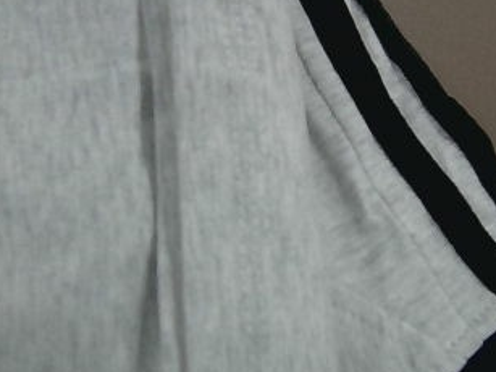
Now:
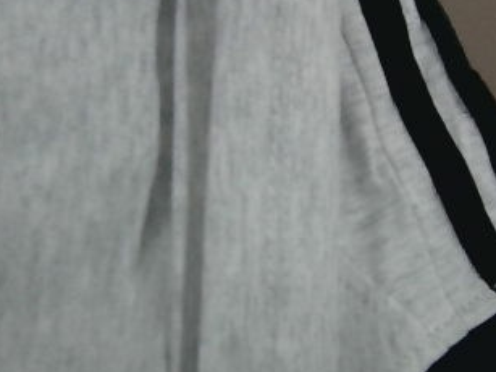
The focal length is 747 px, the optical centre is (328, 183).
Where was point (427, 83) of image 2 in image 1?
[406, 119]
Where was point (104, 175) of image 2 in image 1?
[122, 262]
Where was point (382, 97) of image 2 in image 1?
[365, 141]
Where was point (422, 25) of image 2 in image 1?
[393, 67]
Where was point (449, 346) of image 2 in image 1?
[467, 358]
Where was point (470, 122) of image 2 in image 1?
[454, 146]
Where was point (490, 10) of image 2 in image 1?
[456, 38]
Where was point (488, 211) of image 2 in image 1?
[485, 225]
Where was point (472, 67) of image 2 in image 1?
[449, 95]
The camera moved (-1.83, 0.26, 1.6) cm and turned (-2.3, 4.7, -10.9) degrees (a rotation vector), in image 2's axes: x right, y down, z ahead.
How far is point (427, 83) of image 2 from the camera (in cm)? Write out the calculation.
Same point in image 1: (406, 119)
Lens distortion: small
Without the rotation = (406, 119) rotated by (2.3, -4.7, 10.9) degrees = (358, 99)
Shift in x = 358 - 427 = -69 px
Pixels from centre = 358 - 328 = 30 px
Depth = (focal length * move right - pixels from centre * move ahead) / shift = (747 * (-1.83) - 30 * 1.6) / (-69) = (-1367.01 - 48) / (-69) = -1415.01 / (-69) = 20.5 cm
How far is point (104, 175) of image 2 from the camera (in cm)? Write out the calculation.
Same point in image 1: (122, 262)
Lens distortion: small
Without the rotation = (122, 262) rotated by (2.3, -4.7, 10.9) degrees = (47, 186)
Shift in x = 47 - 104 = -57 px
Pixels from centre = 47 - 328 = -281 px
Depth = (focal length * move right - pixels from centre * move ahead) / shift = (747 * (-1.83) - (-281) * 1.6) / (-57) = (-1367.01 - (-449.6)) / (-57) = -917.41 / (-57) = 16.1 cm
